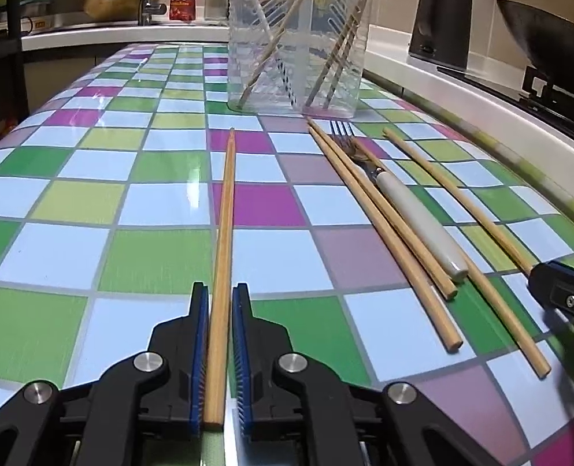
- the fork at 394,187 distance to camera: 218 mm.
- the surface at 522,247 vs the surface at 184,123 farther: The surface at 184,123.
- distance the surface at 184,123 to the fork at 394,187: 185 mm.
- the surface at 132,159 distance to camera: 221 mm.
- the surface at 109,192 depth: 184 mm.
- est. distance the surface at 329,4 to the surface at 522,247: 275 mm.
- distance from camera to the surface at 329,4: 297 mm.
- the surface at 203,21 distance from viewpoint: 1137 mm.
